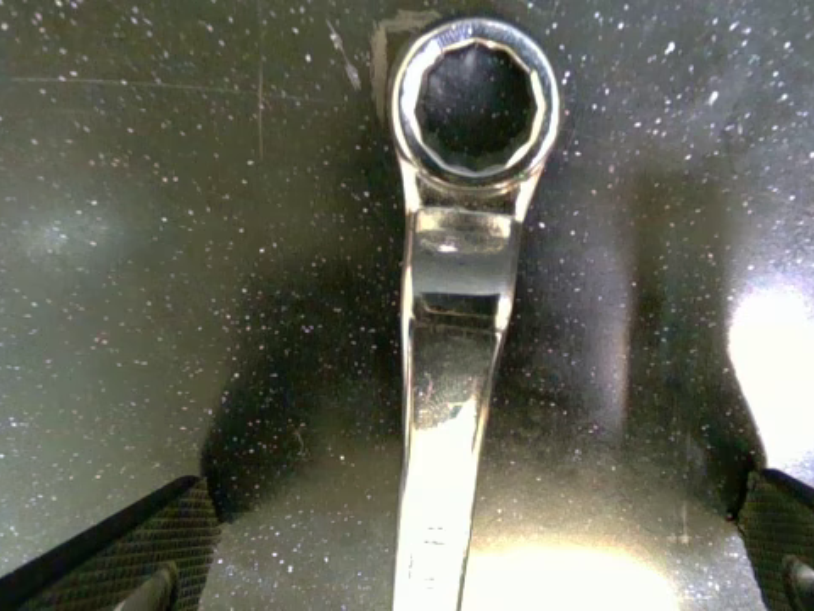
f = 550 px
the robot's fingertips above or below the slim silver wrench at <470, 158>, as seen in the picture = below
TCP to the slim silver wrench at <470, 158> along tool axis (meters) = 0.01
